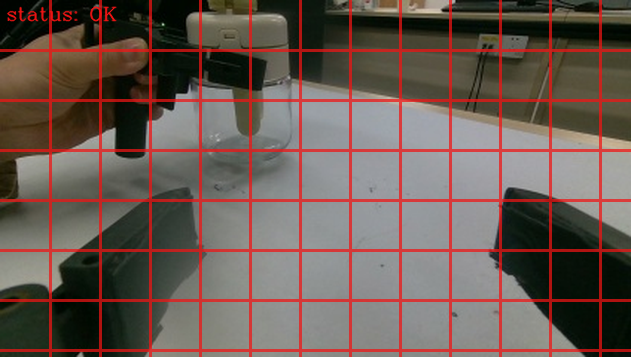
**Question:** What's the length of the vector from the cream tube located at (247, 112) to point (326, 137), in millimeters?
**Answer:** 131 mm.

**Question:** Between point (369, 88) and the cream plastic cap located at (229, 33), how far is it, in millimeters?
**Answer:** 1491 mm.

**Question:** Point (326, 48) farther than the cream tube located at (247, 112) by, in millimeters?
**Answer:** 1437 mm.

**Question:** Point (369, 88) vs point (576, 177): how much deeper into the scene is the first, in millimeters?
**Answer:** 1348 mm.

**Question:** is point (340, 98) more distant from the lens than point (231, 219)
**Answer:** Yes.

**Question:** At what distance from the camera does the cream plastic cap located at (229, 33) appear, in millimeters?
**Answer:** 228 mm.

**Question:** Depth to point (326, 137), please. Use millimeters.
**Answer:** 371 mm.

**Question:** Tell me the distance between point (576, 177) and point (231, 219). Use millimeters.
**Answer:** 302 mm.

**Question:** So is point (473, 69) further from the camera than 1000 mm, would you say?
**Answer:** Yes.

